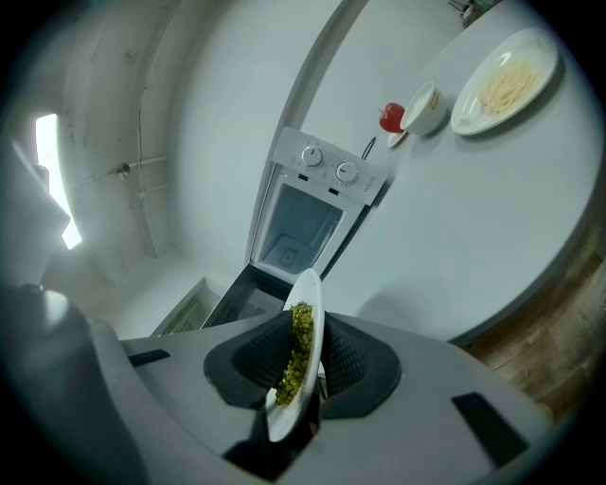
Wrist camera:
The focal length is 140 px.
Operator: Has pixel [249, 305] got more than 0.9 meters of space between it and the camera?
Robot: No
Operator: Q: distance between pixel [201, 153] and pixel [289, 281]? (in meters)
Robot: Straight line: 1.783 meters.
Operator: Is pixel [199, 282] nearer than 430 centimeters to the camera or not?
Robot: Yes
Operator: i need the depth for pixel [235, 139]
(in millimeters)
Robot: The camera is 1152 millimeters from pixel [235, 139].
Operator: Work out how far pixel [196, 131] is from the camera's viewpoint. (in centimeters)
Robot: It's roughly 114.5 centimeters from the lens.
